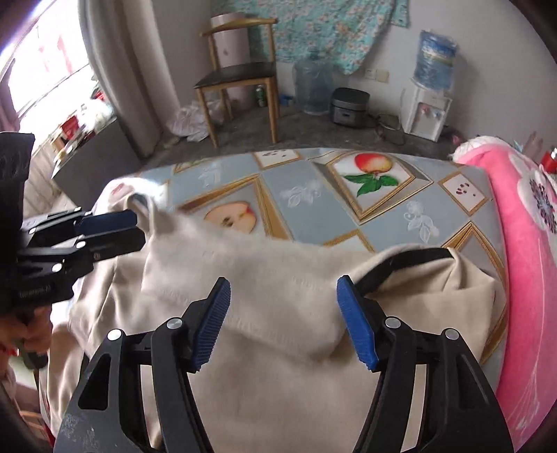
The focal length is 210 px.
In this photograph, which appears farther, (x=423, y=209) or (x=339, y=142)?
(x=339, y=142)

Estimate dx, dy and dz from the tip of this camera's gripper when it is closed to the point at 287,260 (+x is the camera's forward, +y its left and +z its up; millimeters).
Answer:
(55, -2, 10)

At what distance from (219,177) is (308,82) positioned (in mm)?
1279

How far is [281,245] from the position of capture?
0.196 meters

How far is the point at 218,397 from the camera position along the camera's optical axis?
12.1 centimetres

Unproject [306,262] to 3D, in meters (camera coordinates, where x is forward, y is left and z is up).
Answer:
(0.183, -0.020, -0.029)

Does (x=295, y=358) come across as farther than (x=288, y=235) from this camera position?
No

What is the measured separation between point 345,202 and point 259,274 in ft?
0.458

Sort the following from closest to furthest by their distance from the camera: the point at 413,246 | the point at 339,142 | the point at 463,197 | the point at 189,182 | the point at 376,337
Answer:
the point at 376,337 < the point at 413,246 < the point at 463,197 < the point at 189,182 < the point at 339,142

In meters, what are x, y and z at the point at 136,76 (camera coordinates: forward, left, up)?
(0.912, 0.994, 1.033)

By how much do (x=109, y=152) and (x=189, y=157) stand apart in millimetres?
547

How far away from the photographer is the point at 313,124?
1253 millimetres

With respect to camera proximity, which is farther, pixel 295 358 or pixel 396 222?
pixel 396 222

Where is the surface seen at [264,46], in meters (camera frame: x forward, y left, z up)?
(1.131, 0.134, 1.315)

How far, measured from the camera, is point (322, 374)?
0.132m

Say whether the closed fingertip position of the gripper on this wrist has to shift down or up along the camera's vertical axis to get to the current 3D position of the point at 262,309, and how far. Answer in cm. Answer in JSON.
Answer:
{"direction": "down", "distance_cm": 2.5}

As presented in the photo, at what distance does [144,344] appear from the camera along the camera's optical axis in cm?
6.3

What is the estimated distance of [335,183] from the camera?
272mm

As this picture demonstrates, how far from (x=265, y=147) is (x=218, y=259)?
3.460ft

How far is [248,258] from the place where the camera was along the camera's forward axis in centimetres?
18.2

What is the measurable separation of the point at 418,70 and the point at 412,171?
1.291 meters

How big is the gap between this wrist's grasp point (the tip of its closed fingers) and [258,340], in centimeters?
6.1

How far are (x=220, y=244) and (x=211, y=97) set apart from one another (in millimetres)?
1486

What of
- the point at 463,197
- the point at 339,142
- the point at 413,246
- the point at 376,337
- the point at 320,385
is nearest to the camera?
the point at 376,337

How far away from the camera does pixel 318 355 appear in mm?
139

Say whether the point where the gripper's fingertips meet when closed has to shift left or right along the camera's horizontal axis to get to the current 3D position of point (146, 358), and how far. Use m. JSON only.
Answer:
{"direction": "left", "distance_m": 0.054}

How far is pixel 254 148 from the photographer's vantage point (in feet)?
3.701
